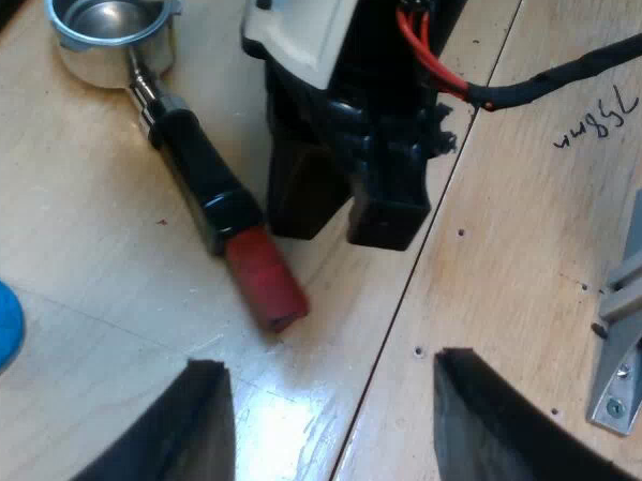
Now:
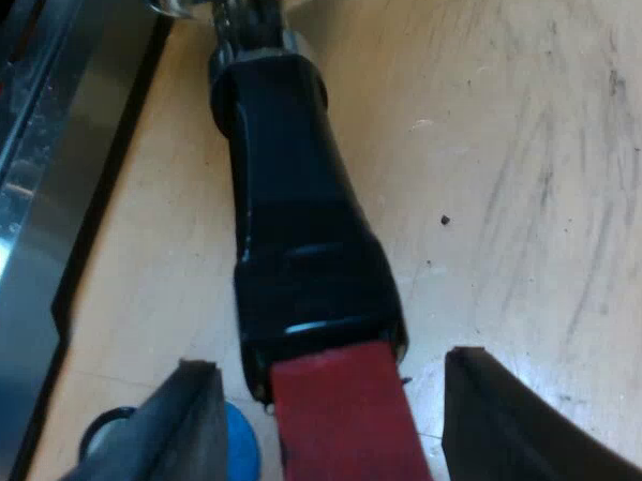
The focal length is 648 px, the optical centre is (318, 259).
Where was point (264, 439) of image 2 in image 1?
[31, 320]
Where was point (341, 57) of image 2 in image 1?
[187, 43]
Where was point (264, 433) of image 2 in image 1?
[33, 316]
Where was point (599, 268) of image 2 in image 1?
[330, 254]
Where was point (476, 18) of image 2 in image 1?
hidden
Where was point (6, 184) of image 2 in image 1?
out of view
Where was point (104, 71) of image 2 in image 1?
out of view
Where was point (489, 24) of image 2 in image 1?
hidden
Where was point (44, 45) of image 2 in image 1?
out of view
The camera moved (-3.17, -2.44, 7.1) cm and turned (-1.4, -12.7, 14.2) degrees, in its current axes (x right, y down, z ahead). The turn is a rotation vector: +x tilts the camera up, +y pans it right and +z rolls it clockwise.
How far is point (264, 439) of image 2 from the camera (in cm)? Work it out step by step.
Same point in image 1: (31, 320)
Lens distortion: small
Corrected for the turn = (31, 320) rotated by (1.4, 12.7, -14.2) degrees = (209, 348)
Shift in y = 348 − 439 = -91 px
Pixels from centre = 348 − 259 = 89 px
Depth = (focal length × move down − pixels from centre × move ahead) ÷ shift = (648 × (-2.44) − 89 × 7.1) ÷ (-91) = (-1581.12 − 631.9) ÷ (-91) = -2213.02 ÷ (-91) = 24.3 cm
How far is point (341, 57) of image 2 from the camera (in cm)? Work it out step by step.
Same point in image 1: (187, 43)
Lens distortion: small
Corrected for the turn = (187, 43) rotated by (1.4, 12.7, -14.2) degrees = (281, 52)
Shift in x = 281 − 341 = -60 px
Pixels from centre = 281 − 318 = -37 px
Depth = (focal length × move right − pixels from centre × move ahead) ÷ shift = (648 × (-3.17) − (-37) × 7.1) ÷ (-60) = (-2054.16 − (-262.7)) ÷ (-60) = -1791.46 ÷ (-60) = 29.9 cm
